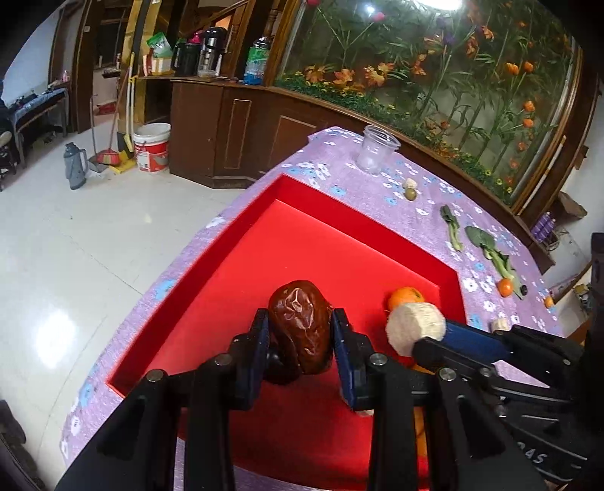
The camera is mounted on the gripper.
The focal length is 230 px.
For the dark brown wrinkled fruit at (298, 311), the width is 2.8 cm.
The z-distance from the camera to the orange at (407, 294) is 18.4 cm.
